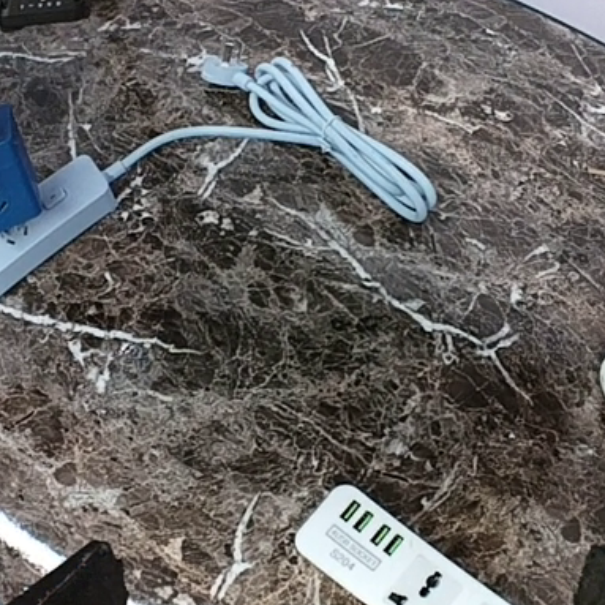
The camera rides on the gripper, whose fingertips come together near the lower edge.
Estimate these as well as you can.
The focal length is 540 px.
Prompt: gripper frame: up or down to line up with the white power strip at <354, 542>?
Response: down

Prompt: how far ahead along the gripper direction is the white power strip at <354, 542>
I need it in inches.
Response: 5.3 inches

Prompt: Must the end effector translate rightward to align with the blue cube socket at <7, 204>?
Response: no

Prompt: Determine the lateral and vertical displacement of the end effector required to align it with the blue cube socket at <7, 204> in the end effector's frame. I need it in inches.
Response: left: 8.3 inches / up: 0.9 inches

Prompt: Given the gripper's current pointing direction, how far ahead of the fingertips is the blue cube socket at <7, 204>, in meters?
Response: 0.217 meters

